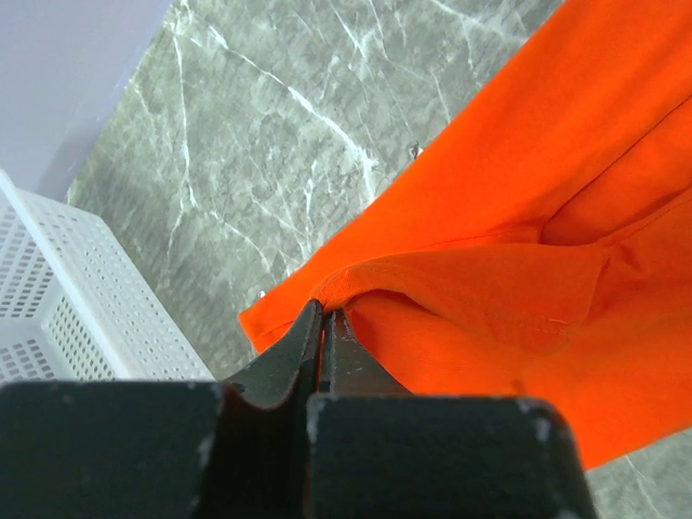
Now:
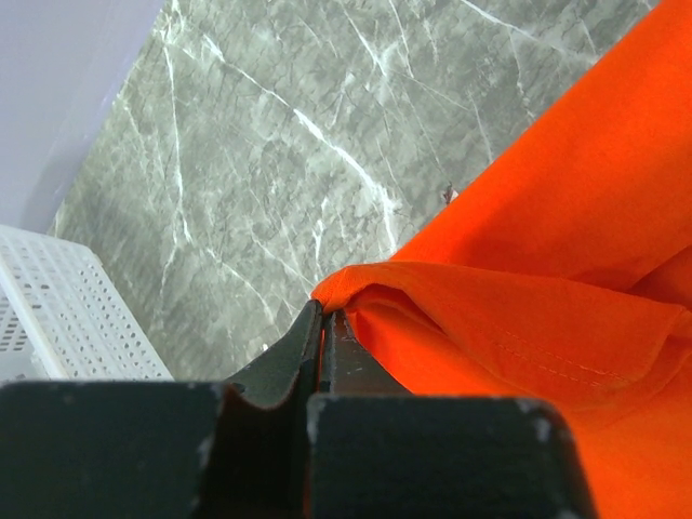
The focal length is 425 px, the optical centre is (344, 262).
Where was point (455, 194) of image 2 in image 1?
[420, 151]
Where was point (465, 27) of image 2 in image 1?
[427, 16]
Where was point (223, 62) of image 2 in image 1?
[226, 49]
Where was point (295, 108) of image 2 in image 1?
[289, 86]
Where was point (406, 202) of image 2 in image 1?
[381, 160]
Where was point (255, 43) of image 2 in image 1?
[255, 32]
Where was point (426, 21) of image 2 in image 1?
[397, 12]
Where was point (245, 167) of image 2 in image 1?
[246, 138]
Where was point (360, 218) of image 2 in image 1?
[344, 176]
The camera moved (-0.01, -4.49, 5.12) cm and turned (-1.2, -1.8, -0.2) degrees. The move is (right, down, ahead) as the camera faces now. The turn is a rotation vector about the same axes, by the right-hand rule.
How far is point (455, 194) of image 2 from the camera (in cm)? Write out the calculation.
Same point in image 1: (420, 151)
Lens distortion: small
With the camera's turn undone = (420, 151) rotated by (1.2, 1.8, 0.2) degrees = (435, 141)
Disparity in y = 141 - 194 = -53 px
Pixels from centre = 141 - 262 = -121 px
Depth = (focal length * move down - pixels from centre * move ahead) / disparity = (425 * (-4.49) - (-121) * 5.12) / (-53) = (-1908.25 - (-619.52)) / (-53) = -1288.73 / (-53) = 24.3 cm
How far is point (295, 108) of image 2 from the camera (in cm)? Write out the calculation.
Same point in image 1: (289, 86)
Lens distortion: small
With the camera's turn undone = (289, 86) rotated by (1.2, 1.8, 0.2) degrees = (303, 76)
Disparity in y = 76 - 108 = -32 px
Pixels from centre = 76 - 262 = -186 px
Depth = (focal length * move down - pixels from centre * move ahead) / disparity = (425 * (-4.49) - (-186) * 5.12) / (-32) = (-1908.25 - (-952.32)) / (-32) = -955.93 / (-32) = 29.9 cm
